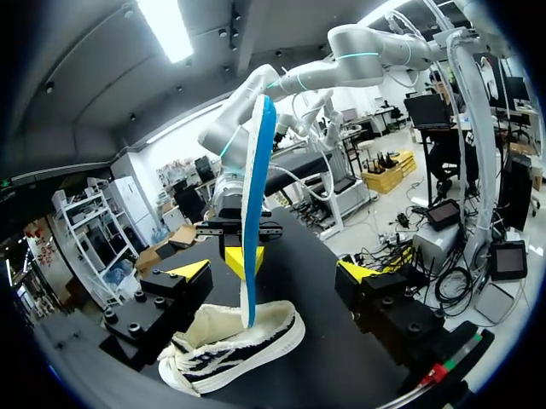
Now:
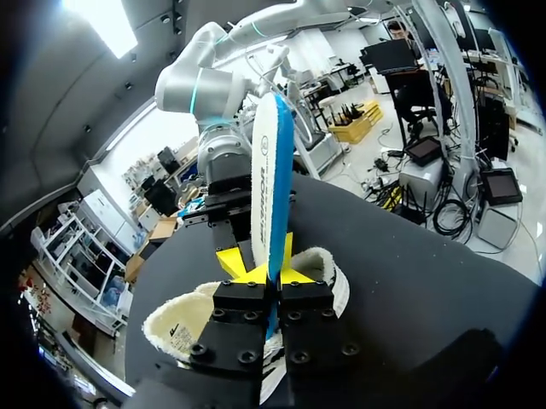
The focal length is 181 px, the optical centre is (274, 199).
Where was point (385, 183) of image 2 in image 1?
[401, 239]
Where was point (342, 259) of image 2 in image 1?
[308, 310]
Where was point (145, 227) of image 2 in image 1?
[167, 225]
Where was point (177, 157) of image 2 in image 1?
[214, 168]
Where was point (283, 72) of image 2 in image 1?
[326, 112]
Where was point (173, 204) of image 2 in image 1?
[199, 213]
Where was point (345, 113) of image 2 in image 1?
[379, 161]
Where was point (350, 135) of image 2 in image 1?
[380, 184]
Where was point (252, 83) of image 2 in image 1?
[293, 120]
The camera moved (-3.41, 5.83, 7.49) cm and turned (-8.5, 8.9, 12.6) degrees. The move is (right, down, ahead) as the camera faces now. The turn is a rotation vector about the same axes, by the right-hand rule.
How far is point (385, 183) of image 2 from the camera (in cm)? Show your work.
Match in image 1: (401, 239)
Lens distortion: too large to triangulate
Estimated depth ~ 124.2 cm
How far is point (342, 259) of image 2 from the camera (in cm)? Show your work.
Match in image 1: (308, 310)
Lens distortion: too large to triangulate
Estimated depth ~ 20.5 cm
